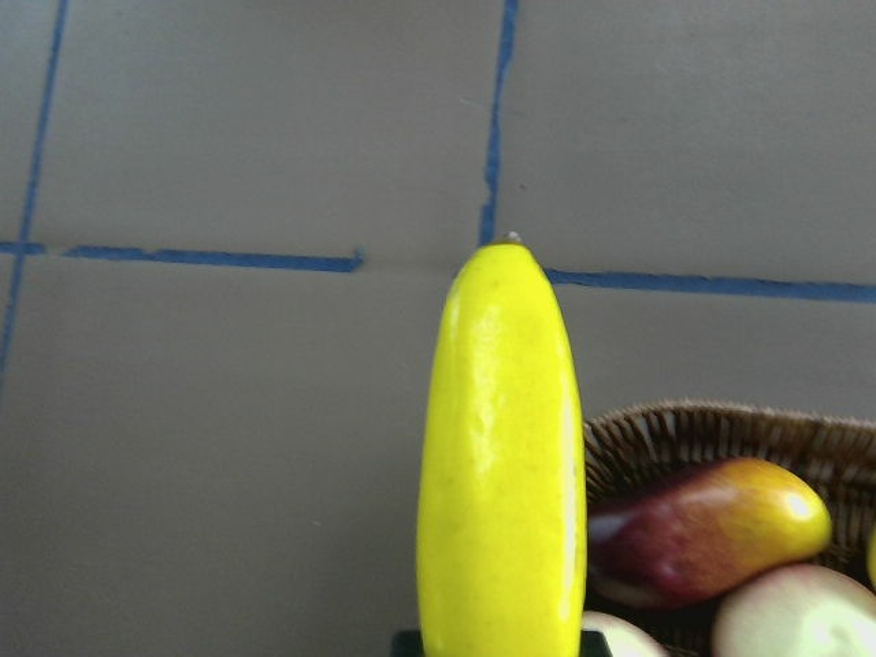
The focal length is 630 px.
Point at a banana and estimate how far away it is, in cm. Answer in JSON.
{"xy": [503, 512], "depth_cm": 12.1}
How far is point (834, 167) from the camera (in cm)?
36.1
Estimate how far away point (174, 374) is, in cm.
46.9
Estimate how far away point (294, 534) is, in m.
0.42
